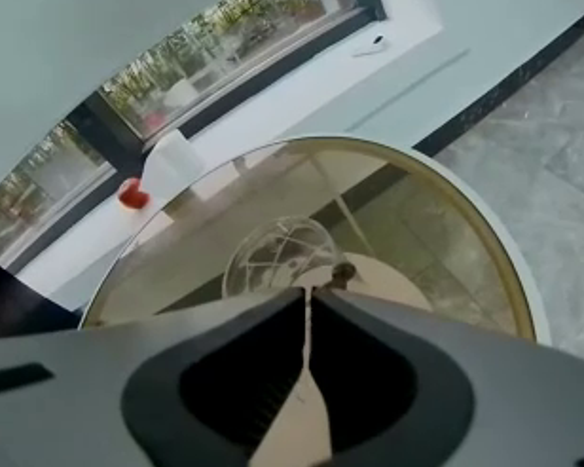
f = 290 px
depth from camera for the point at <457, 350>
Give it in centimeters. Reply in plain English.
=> Looking through the camera, the point at <457, 350> is about 6.8 cm away.
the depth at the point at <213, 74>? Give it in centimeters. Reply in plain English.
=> Measured from the camera, the point at <213, 74> is 84.5 cm away.
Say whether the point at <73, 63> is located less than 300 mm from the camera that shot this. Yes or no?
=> No.
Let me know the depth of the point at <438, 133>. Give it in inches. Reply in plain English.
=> The point at <438, 133> is at a depth of 30.2 in.
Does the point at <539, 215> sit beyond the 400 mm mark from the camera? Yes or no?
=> Yes.
